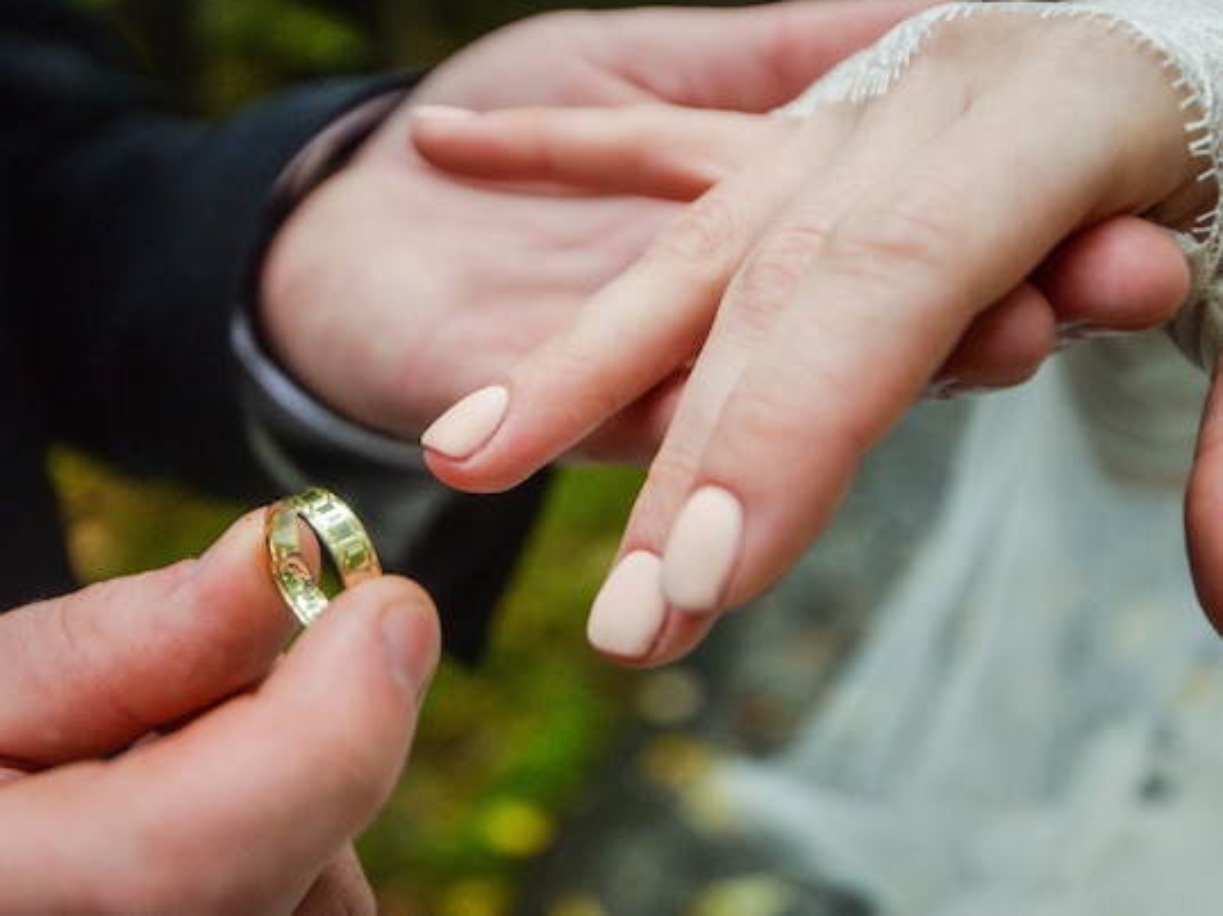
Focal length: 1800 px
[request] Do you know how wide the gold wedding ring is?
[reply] around 0.019 m
